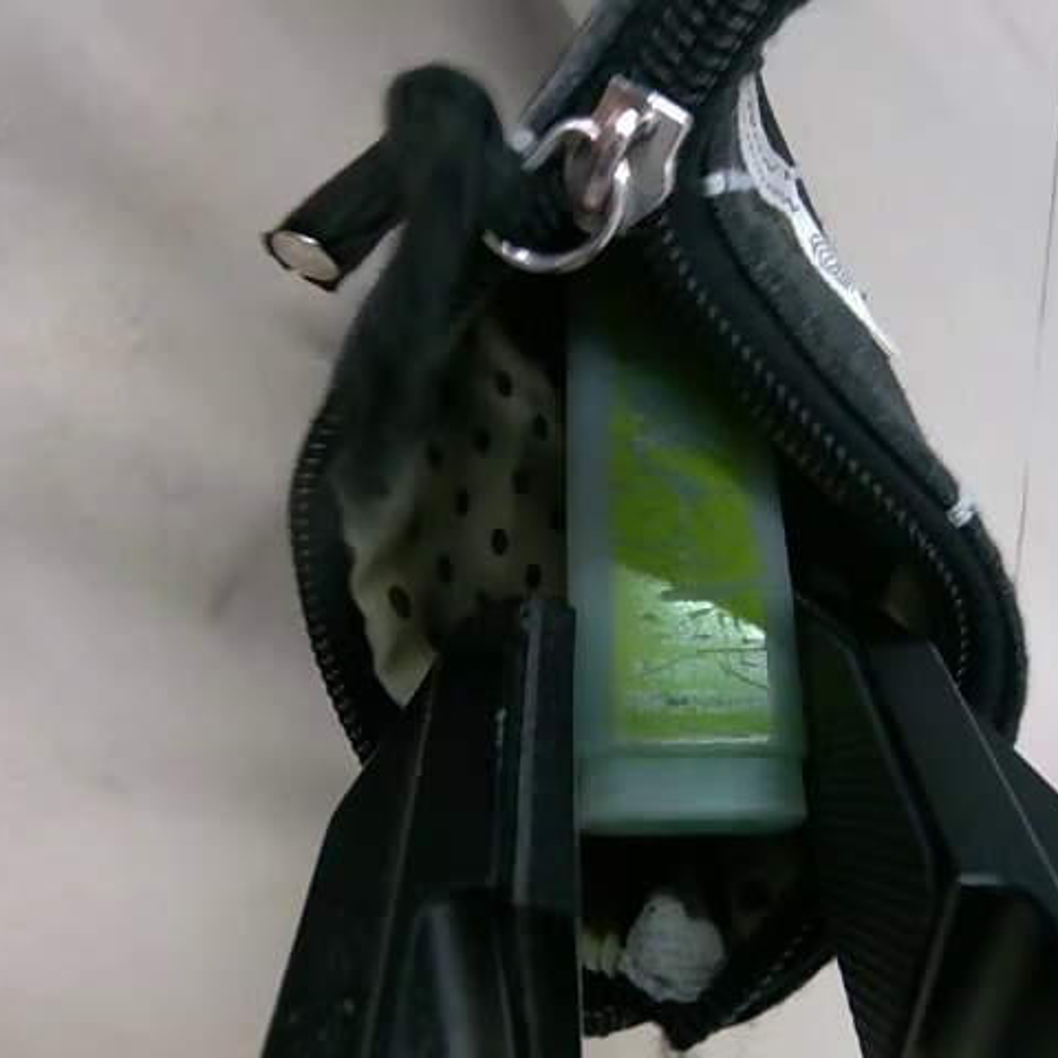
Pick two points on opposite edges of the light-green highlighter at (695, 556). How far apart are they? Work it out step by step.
Real span: about 2.2 cm
Endpoints: (570, 562), (786, 552)
Span in pixels = sqrt((786 - 570)^2 + (562 - 552)^2) = 216 px
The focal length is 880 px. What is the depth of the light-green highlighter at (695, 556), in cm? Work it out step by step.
Distance from the camera = focal length * real span / span in pixels = 880 * 2.2 / 216 = 9.0 cm
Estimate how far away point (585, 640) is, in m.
0.084
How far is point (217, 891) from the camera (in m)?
0.137
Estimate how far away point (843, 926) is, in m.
0.075
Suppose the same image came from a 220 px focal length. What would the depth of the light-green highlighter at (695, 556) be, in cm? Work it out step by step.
Distance from the camera = focal length * real span / span in pixels = 220 * 2.2 / 216 = 2.2 cm
